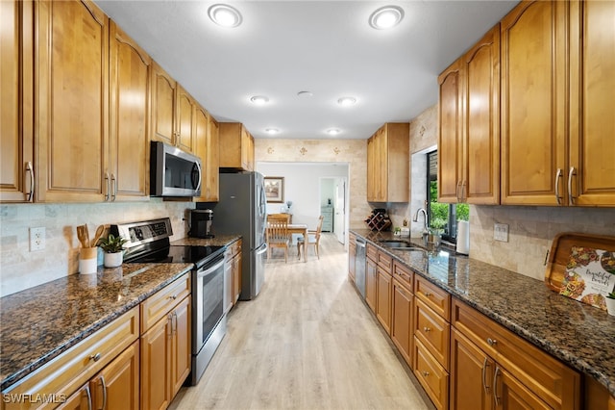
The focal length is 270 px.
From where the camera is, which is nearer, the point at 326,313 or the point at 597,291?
the point at 597,291

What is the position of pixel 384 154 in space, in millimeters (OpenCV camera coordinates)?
(1099, -717, 3859)

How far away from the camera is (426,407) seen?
1.78 meters

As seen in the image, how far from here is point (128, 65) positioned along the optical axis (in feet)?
5.72

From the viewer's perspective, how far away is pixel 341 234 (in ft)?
26.7

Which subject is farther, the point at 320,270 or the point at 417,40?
the point at 320,270

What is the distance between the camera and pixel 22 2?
41.6 inches

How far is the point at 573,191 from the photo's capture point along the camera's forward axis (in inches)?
44.3

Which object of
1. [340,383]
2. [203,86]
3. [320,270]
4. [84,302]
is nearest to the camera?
[84,302]

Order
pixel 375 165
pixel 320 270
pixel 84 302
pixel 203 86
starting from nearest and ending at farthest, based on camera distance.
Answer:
pixel 84 302 < pixel 203 86 < pixel 375 165 < pixel 320 270

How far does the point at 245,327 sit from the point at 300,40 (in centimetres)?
267

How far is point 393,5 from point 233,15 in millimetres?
891

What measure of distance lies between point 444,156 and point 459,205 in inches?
37.0

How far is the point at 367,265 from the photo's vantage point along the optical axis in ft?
10.7

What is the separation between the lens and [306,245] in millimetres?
5887

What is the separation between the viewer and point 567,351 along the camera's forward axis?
0.84m

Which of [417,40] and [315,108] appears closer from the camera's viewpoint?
[417,40]

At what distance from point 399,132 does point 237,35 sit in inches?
105

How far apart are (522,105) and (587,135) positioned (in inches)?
16.0

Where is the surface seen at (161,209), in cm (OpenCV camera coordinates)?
(-150, 4, 280)

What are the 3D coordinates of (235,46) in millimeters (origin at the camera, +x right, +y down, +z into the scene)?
(-494, -1091, 1875)

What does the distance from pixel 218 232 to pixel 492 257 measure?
2970mm

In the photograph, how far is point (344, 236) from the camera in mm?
7273
